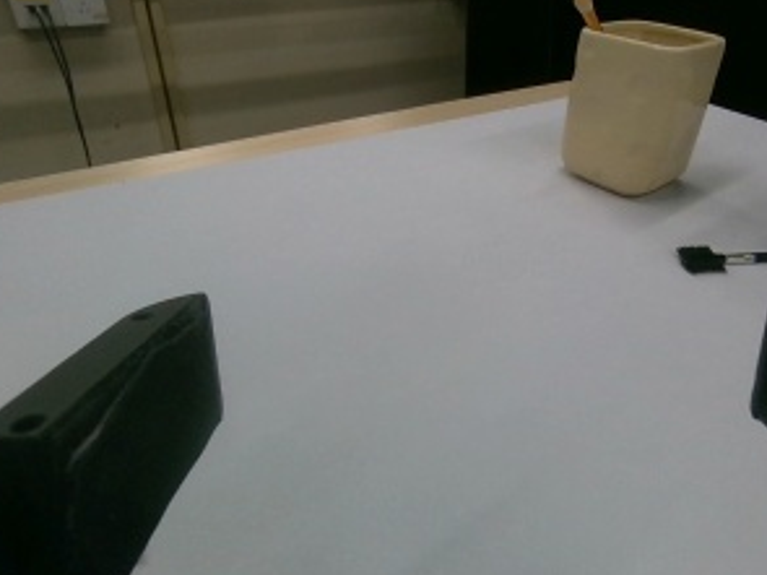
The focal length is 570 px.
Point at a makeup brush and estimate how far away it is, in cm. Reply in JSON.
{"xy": [698, 258], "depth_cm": 35.4}
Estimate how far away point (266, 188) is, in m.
0.41
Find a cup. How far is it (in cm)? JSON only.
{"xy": [648, 61], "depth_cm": 37.2}
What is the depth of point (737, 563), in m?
0.19
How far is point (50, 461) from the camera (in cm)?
5.6
